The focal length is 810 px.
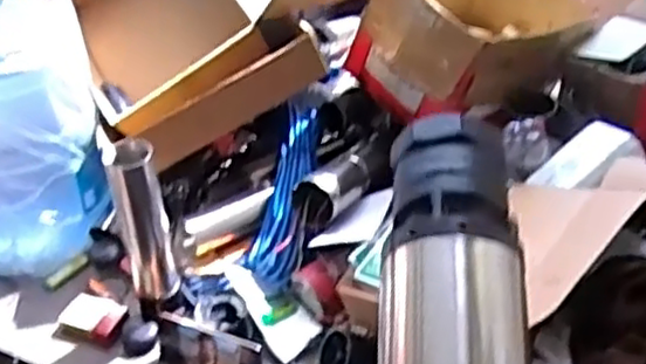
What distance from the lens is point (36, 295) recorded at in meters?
1.298

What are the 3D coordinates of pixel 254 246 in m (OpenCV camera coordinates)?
(-0.105, 0.099, 1.236)

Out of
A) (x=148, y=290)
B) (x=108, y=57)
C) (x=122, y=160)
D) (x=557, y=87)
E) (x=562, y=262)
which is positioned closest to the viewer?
(x=562, y=262)

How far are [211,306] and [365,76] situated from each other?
18.06 inches

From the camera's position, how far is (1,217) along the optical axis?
4.169 ft

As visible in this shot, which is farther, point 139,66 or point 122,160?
point 139,66

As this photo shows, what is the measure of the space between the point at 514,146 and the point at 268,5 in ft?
1.487

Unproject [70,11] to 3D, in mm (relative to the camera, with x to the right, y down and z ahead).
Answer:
(-399, -270, 1267)

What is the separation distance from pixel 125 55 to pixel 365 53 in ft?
1.691

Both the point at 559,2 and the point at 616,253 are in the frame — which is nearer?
the point at 616,253

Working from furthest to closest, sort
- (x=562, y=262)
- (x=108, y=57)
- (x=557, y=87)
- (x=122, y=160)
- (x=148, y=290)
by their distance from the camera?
(x=108, y=57) > (x=557, y=87) > (x=148, y=290) > (x=122, y=160) > (x=562, y=262)

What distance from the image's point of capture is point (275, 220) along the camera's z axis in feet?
4.062

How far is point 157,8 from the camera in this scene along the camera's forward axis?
1.548 m

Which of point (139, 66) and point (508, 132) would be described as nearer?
point (508, 132)

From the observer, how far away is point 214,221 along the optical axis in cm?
125.6

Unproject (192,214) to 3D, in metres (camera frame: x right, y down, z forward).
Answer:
(-0.209, 0.052, 1.282)

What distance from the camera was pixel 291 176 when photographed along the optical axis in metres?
1.269

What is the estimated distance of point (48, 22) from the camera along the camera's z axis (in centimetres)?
122.7

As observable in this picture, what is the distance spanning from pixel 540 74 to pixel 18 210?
0.865 m

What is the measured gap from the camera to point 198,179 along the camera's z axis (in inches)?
52.29

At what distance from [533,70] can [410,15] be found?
229 mm

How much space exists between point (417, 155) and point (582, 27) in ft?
3.475

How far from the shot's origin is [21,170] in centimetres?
125.1
